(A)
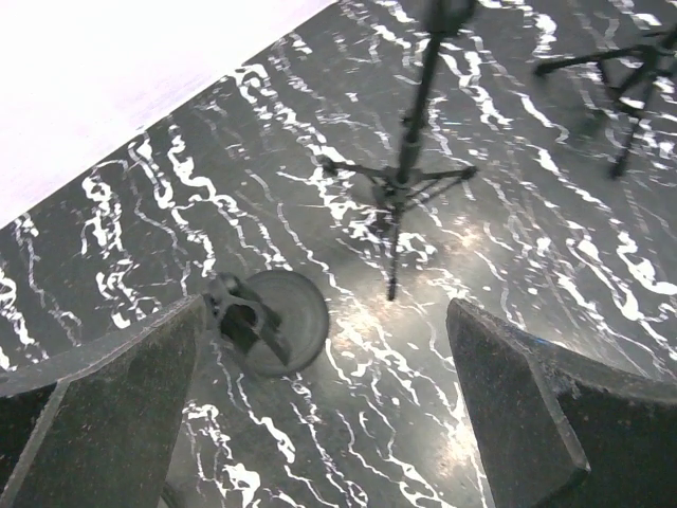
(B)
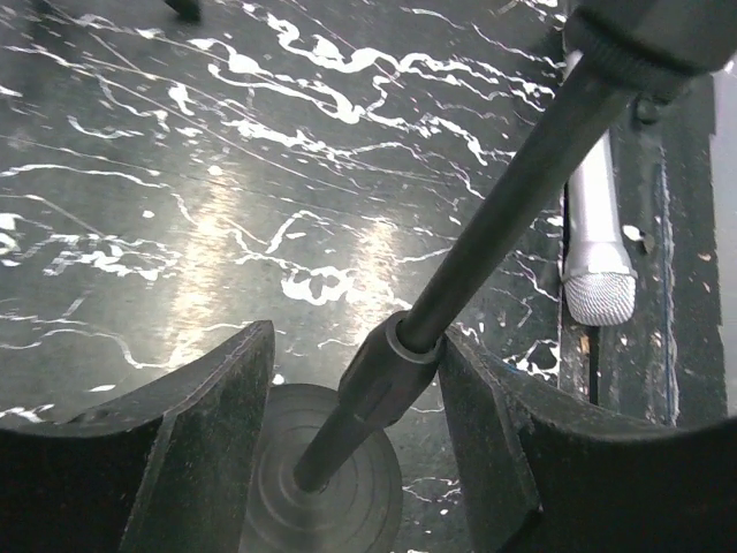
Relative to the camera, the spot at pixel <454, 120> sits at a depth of 340 mm.
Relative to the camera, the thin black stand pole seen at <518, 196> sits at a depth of 89 mm.
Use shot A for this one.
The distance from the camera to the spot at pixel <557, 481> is 80 mm.
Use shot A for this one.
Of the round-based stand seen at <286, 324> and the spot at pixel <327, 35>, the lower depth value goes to the round-based stand seen at <286, 324>.
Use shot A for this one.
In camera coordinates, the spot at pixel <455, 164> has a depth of 488 mm.
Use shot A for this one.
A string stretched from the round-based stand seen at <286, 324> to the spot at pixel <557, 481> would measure 370 mm.
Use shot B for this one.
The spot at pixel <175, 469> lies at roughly 70 mm from the camera.
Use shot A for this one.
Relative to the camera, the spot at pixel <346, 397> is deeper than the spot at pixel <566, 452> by 357 mm.
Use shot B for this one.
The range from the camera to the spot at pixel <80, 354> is 246 mm.
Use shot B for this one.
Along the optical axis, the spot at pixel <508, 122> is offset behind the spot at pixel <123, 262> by 92 mm.
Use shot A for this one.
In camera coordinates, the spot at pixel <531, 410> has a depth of 90 mm.
